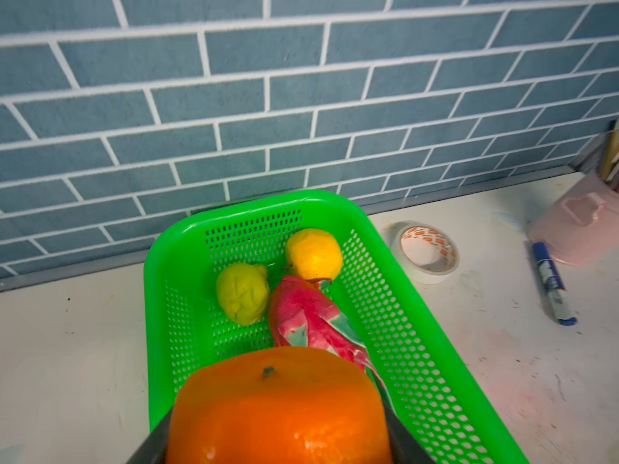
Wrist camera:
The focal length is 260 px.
direct distance the orange at (x=276, y=409)–the spot at pixel (x=175, y=193) = 35.6 centimetres
camera depth of the spot at pixel (x=214, y=100) = 28.6 centimetres
d(the spot at pixel (x=214, y=100), the spot at pixel (x=240, y=245)) = 16.5 centimetres
closer one (the orange at (x=276, y=409), the spot at pixel (x=240, y=245)) = the orange at (x=276, y=409)
the spot at pixel (x=175, y=193) range from camera = 35.0 centimetres
farther of the spot at pixel (x=460, y=376) and the spot at pixel (x=360, y=44) = the spot at pixel (x=360, y=44)
estimated depth of the spot at pixel (x=12, y=311) = 29.9 centimetres
